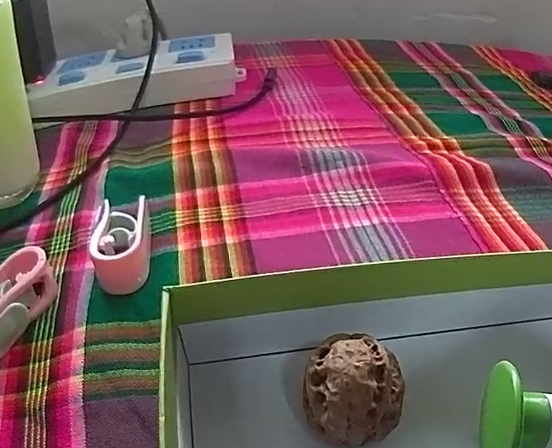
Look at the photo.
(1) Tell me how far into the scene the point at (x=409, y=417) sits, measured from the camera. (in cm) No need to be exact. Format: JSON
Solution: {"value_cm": 14}
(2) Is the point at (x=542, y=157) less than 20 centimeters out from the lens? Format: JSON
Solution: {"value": false}
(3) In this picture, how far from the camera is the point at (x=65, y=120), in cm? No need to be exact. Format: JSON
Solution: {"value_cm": 30}
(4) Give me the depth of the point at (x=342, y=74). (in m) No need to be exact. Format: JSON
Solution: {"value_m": 0.38}
